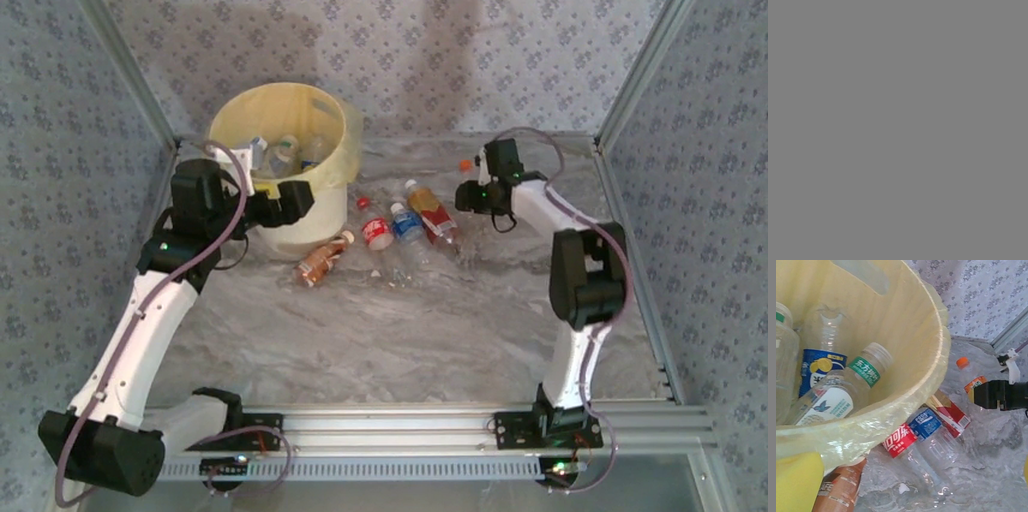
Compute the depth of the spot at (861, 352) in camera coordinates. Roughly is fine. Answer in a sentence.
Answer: From the viewpoint of this photo, the spot at (861, 352) is 26 cm away.
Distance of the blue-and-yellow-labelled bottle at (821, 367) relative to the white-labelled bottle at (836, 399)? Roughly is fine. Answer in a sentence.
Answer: The white-labelled bottle at (836, 399) and the blue-and-yellow-labelled bottle at (821, 367) sit about 7 cm from each other.
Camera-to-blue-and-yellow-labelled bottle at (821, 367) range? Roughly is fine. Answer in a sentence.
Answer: From the viewpoint of this photo, the blue-and-yellow-labelled bottle at (821, 367) is 27 cm away.
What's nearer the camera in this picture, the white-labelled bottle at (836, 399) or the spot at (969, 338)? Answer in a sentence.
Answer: Between the white-labelled bottle at (836, 399) and the spot at (969, 338), the lens is nearest to the white-labelled bottle at (836, 399).
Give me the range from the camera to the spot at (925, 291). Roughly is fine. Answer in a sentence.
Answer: The depth of the spot at (925, 291) is 22 cm.
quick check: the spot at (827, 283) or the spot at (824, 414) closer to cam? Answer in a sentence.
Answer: Of the spot at (827, 283) and the spot at (824, 414), nearest the camera position is the spot at (824, 414).
